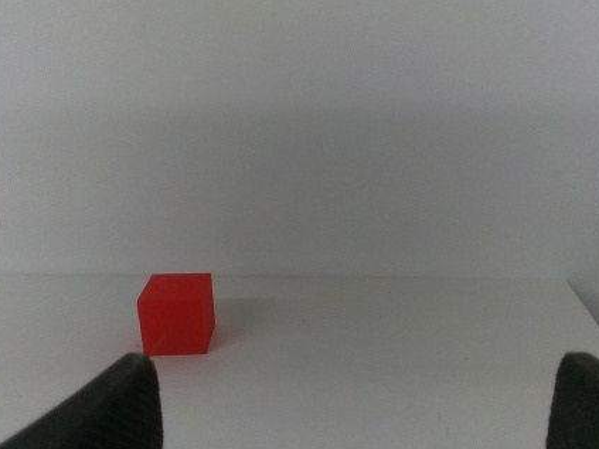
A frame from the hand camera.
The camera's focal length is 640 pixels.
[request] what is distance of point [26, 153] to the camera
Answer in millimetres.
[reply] 634 millimetres
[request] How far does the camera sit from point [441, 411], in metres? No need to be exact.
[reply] 0.44 metres
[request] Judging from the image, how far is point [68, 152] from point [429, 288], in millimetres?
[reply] 373 millimetres
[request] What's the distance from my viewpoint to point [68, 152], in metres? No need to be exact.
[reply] 0.63 metres
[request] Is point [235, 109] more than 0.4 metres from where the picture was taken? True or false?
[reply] true
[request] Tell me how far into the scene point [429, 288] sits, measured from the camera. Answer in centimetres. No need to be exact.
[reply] 62 centimetres
